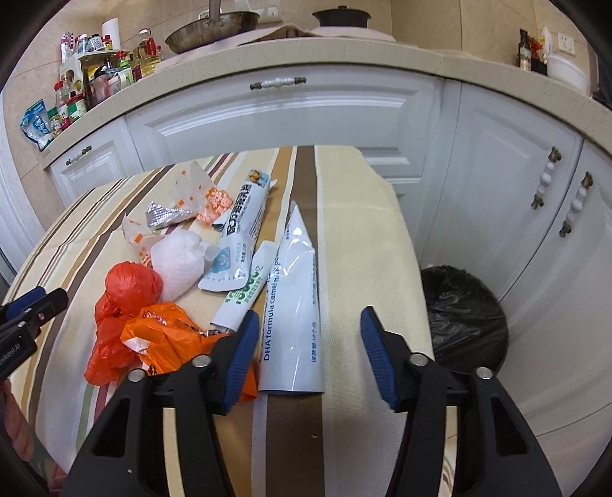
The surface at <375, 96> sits 43.6 centimeters from the camera.
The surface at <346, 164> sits 31.2 centimeters from the camera.
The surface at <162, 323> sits 11.0 centimeters from the camera.
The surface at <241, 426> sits 9.9 centimeters from the camera.
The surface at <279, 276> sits 14.6 centimeters from the camera.
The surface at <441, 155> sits 52.5 centimeters from the camera.
